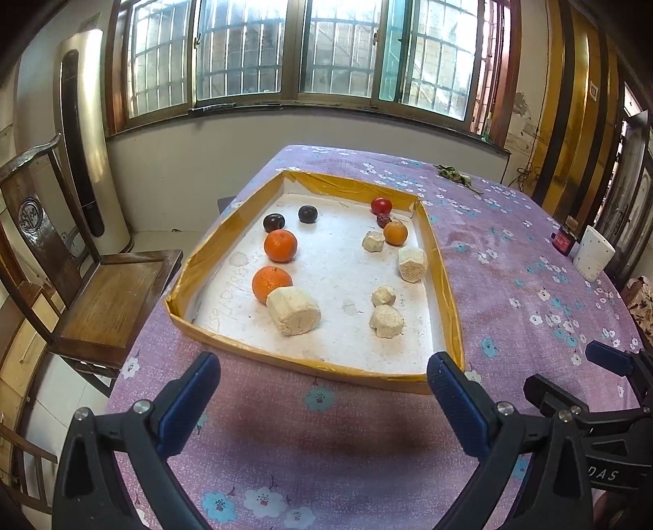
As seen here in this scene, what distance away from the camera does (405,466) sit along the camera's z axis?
0.130m

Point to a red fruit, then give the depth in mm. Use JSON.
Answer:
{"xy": [381, 206], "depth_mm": 364}

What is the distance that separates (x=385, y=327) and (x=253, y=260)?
0.507ft

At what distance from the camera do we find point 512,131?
3.328 ft

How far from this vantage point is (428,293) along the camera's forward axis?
0.250 metres

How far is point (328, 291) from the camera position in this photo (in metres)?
0.244

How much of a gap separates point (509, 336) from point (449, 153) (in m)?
1.381

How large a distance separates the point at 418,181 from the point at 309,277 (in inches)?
18.05

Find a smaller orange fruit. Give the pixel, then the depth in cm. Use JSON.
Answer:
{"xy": [395, 233], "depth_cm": 30.7}

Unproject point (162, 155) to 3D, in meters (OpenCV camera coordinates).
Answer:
(-1.038, -0.814, 1.236)

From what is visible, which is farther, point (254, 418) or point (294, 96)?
point (294, 96)

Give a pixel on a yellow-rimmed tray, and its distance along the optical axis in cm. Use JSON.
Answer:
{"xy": [314, 364], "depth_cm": 14.4}

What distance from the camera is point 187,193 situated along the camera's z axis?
4.709 ft

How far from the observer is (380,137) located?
1.193 meters

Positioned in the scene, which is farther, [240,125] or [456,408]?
[240,125]

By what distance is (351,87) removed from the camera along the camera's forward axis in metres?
1.155

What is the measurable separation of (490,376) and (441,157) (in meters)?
1.428

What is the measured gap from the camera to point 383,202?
14.32 inches

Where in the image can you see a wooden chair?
[106, 294]

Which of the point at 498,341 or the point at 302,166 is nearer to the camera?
the point at 498,341

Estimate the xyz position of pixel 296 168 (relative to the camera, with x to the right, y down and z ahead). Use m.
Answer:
(-0.058, -0.251, 0.520)
